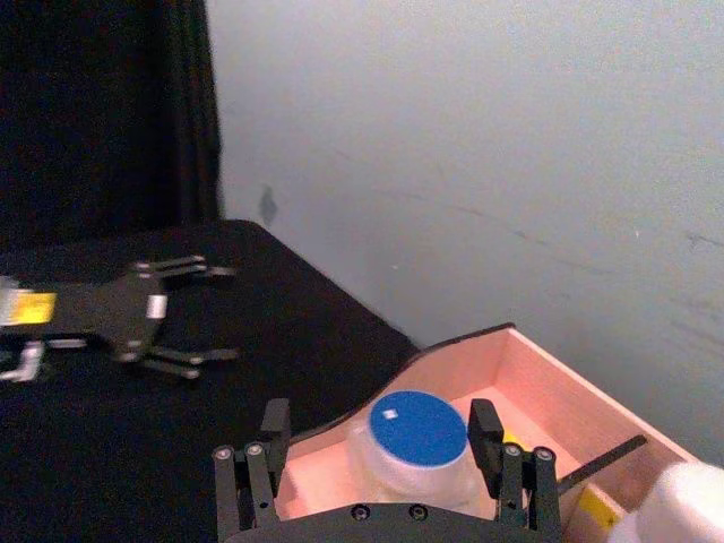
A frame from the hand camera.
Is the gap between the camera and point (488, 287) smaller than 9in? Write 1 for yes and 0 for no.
0

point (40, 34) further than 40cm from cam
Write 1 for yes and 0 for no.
1

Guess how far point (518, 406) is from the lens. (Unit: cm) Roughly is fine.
33

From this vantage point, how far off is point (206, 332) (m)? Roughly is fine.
0.52

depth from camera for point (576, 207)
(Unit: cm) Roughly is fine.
34

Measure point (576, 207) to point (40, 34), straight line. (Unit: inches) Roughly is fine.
32

